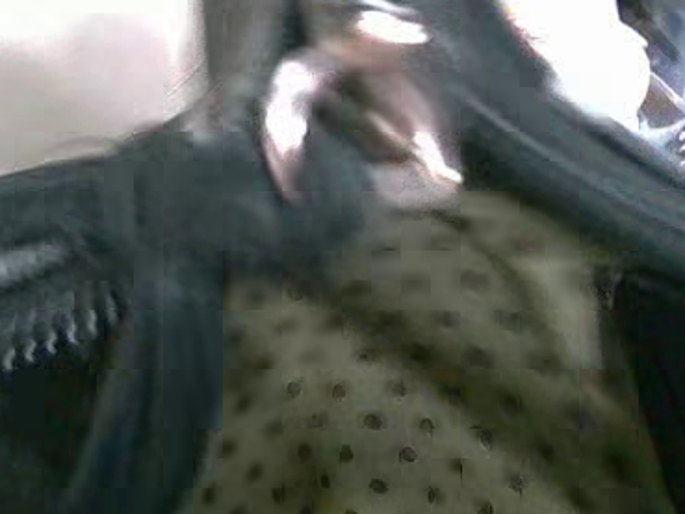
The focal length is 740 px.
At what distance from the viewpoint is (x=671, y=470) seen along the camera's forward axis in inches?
3.37

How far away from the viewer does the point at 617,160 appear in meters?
0.076

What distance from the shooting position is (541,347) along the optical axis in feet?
0.303

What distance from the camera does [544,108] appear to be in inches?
2.93

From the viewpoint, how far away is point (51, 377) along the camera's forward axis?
0.205 feet

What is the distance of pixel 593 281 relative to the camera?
0.086m

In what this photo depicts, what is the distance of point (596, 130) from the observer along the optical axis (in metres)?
0.076

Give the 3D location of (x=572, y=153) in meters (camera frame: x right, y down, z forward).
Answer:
(0.023, -0.011, 0.075)

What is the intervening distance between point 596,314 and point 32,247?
0.063 metres

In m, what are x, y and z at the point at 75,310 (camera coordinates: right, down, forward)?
(-0.023, 0.005, 0.062)

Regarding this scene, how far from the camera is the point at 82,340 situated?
63mm

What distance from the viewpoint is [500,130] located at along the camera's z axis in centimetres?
7.3

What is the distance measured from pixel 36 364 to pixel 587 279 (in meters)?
0.060

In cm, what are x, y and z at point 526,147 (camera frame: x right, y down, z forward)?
(1.8, -1.1, 7.4)

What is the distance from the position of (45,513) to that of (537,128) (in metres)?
0.061

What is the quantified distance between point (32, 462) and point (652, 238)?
6.4 cm

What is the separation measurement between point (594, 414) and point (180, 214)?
0.057 m
